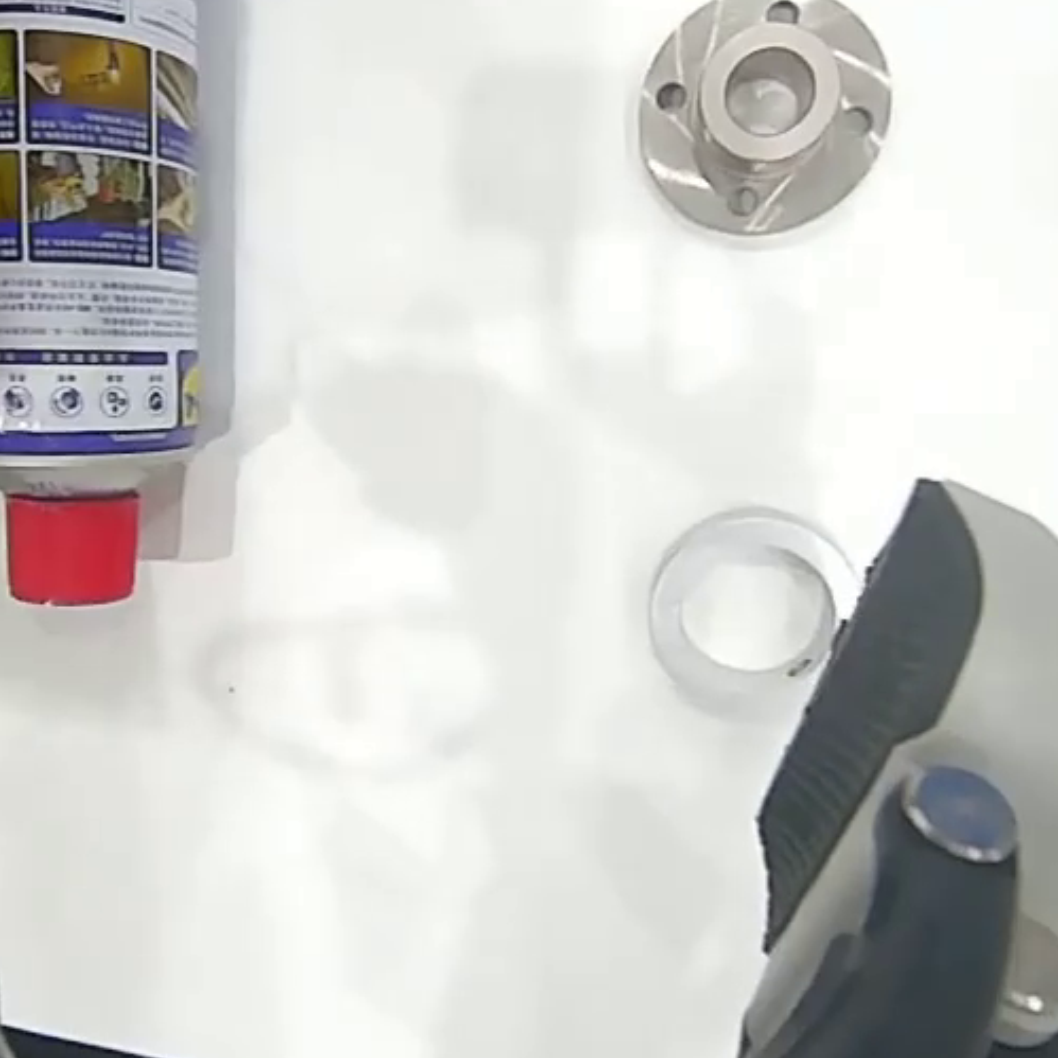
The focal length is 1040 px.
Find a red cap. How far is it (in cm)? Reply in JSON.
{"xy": [66, 552], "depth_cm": 26.1}
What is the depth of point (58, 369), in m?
0.238
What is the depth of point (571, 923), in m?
0.285
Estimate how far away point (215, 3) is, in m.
0.282
